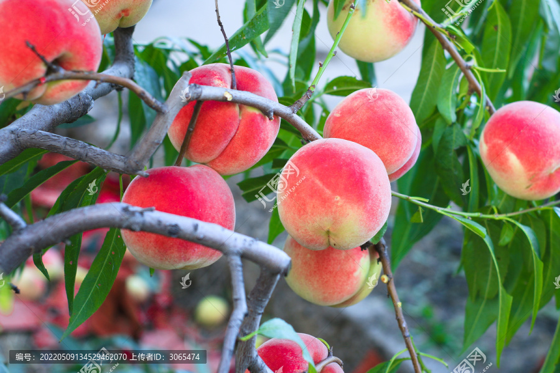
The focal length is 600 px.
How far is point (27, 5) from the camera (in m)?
0.328
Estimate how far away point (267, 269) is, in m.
0.316
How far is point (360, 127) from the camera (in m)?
0.453
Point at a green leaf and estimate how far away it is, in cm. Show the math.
Pixel: (98, 280)
Edges: (63, 339), (120, 232)
Size in pixels = √((120 − 63)² + (339 − 232)²) = 121 px
Actual size ≈ 9.4 cm
Distance from the camera = focal length × actual size ÷ size in pixels = 600 × 9.4 ÷ 121 = 46.6 cm
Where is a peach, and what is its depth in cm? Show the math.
Pixel: (183, 202)
Edges: (146, 264), (208, 167)
Size in pixels = √((208 − 146)² + (264 − 167)²) = 115 px
Actual size ≈ 7.6 cm
Distance from the camera = focal length × actual size ÷ size in pixels = 600 × 7.6 ÷ 115 = 39.7 cm
